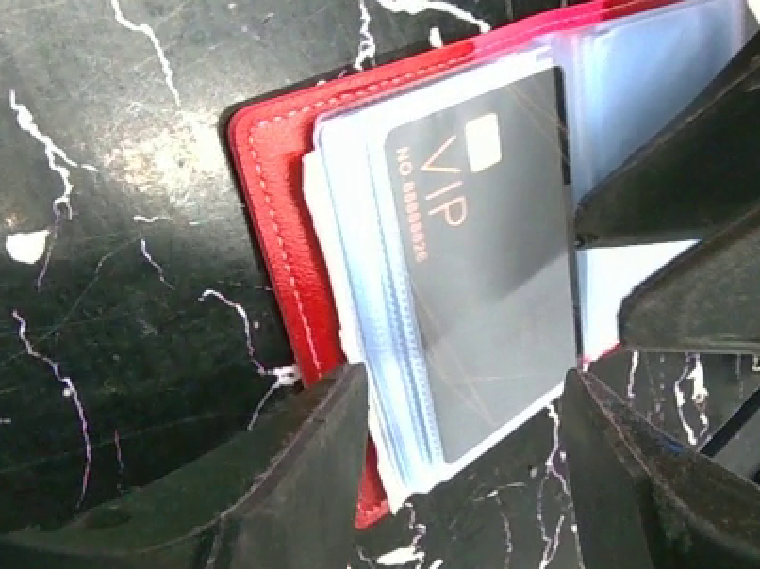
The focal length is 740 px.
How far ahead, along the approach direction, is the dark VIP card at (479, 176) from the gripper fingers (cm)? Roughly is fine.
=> 4
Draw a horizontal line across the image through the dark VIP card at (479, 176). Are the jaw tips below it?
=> yes
